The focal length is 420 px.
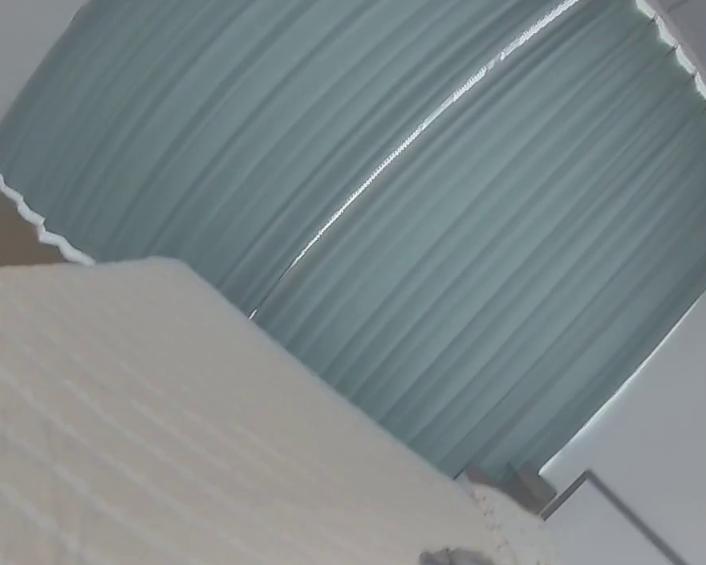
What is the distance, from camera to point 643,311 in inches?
75.10

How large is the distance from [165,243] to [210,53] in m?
0.860

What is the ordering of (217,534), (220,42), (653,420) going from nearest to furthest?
(217,534) → (653,420) → (220,42)

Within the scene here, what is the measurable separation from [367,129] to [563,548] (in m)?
2.054

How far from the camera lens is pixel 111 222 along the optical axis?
189.4cm

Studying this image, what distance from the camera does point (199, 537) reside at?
507 millimetres

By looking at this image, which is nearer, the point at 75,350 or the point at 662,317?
the point at 75,350

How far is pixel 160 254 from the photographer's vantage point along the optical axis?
190.0cm

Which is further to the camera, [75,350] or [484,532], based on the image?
[484,532]

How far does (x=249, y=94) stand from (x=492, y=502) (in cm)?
204.5

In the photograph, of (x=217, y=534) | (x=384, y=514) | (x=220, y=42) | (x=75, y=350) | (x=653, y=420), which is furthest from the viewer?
(x=220, y=42)

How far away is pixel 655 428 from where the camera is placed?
149.8cm

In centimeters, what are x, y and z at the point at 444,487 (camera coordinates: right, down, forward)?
(33.6, 78.8, 144.9)

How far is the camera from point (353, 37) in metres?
1.812

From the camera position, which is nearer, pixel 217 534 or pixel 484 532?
pixel 217 534

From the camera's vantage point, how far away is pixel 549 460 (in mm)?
1954

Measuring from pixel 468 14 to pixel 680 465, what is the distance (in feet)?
7.290

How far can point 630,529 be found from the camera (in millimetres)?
1206

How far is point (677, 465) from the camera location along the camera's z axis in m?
1.254

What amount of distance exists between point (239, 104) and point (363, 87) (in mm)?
536

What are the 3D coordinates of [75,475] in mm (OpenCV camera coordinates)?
(-367, 219, 458)

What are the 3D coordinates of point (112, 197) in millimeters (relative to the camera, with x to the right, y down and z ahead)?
(-1107, -427, 1884)

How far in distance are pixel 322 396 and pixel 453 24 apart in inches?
67.69
